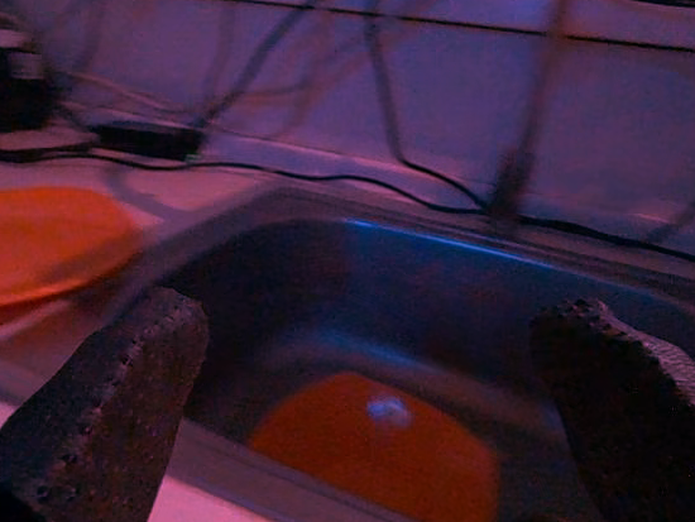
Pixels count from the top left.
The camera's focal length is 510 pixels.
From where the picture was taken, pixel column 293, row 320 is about 574 mm away.
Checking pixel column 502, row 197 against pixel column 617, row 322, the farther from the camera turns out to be pixel column 502, row 197.
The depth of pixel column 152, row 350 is 77 mm.
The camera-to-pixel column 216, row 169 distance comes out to 655 mm.
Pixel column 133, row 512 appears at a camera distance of 70 mm.
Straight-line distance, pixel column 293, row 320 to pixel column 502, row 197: 261 mm.
